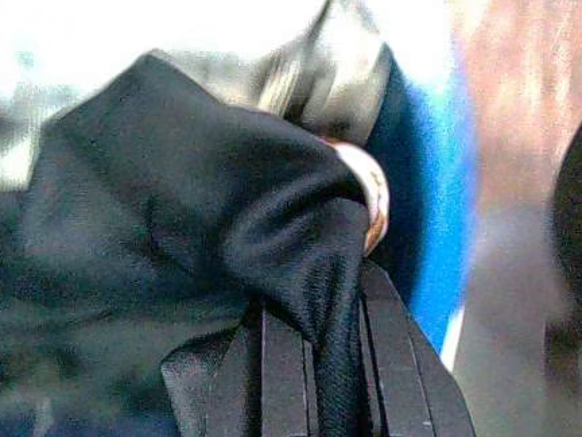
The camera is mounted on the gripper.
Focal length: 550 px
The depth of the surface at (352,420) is 3.1 inches.
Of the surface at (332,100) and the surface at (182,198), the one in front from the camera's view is the surface at (182,198).
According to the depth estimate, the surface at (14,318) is 6.3 inches from the camera.
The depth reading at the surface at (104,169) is 4.7 inches.
